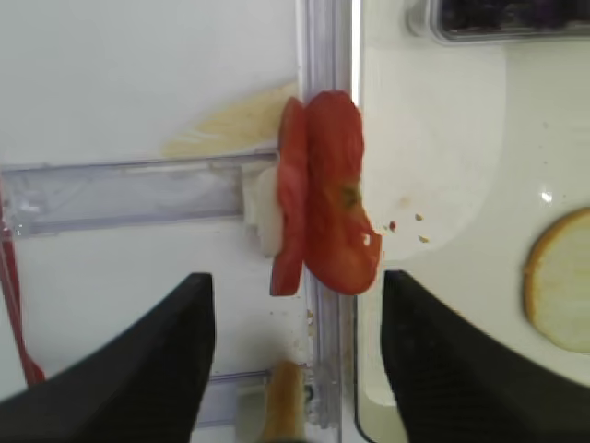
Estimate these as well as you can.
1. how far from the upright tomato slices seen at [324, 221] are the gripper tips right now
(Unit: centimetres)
8.2 cm
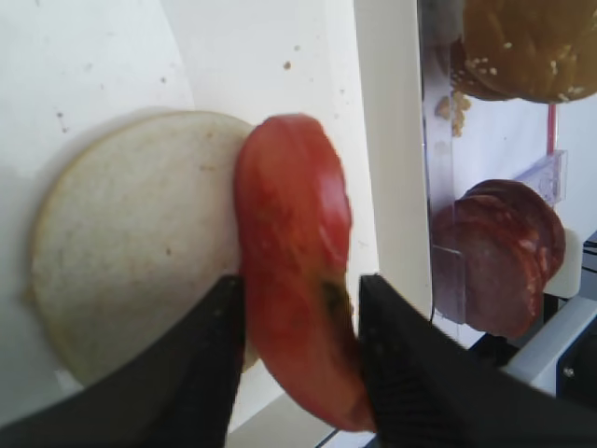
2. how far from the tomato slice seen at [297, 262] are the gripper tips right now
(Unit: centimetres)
1.4 cm
